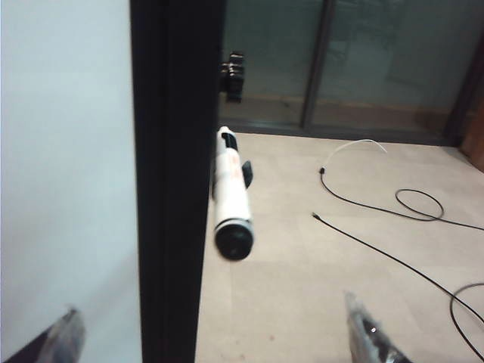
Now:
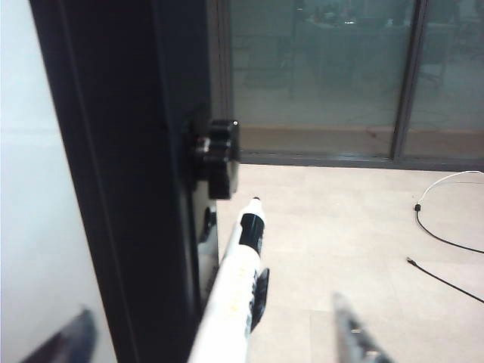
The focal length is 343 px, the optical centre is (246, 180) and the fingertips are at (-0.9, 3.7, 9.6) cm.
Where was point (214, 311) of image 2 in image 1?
[227, 174]
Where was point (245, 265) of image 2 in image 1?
[235, 157]
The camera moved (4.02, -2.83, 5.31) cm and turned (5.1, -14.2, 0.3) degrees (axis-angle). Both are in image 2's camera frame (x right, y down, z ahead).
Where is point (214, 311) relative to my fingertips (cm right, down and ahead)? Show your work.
Same point in image 1: (227, 174)
Lens distortion: small
With the camera's turn undone = (227, 174) rotated by (-5.1, 14.2, -0.3) degrees = (313, 205)
Shift in y = 205 − 311 = -106 px
Pixels from centre = 205 − 180 = 25 px
Depth = (focal length × move down − pixels from centre × move ahead) ÷ shift = (343 × (-2.83) − 25 × 5.31) ÷ (-106) = (-970.69 − 132.75) ÷ (-106) = -1103.44 ÷ (-106) = 10.4 cm
Right of the camera = (x − centre x) × depth ÷ focal length = (214 − 246) × 10.4 ÷ 343 = -1.0 cm
Down from the camera = (y − centre y) × depth ÷ focal length = (311 − 180) × 10.4 ÷ 343 = 4.0 cm
From the fingertips = (right, down, depth) − fingertips = (-1.0, 4.0, 10.4) − (-0.9, 3.7, 9.6) = (-0.1, 0.3, 0.8) cm
Between the fingers? maybe
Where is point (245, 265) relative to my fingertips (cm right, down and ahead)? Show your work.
Same point in image 1: (235, 157)
Lens distortion: small
With the camera's turn undone = (235, 157) rotated by (-5.1, 14.2, -0.3) degrees = (321, 187)
Shift in y = 187 − 265 = -78 px
Pixels from centre = 187 − 180 = 7 px
Depth = (focal length × move down − pixels from centre × move ahead) ÷ shift = (343 × (-2.83) − 7 × 5.31) ÷ (-78) = (-970.69 − 37.17) ÷ (-78) = -1007.86 ÷ (-78) = 12.9 cm
Right of the camera = (x − centre x) × depth ÷ focal length = (245 − 246) × 12.9 ÷ 343 = 0.0 cm
Down from the camera = (y − centre y) × depth ÷ focal length = (265 − 180) × 12.9 ÷ 343 = 3.2 cm
From the fingertips = (right, down, depth) − fingertips = (0.0, 3.2, 12.9) − (-0.9, 3.7, 9.6) = (0.9, -0.5, 3.3) cm
Between the fingers? no
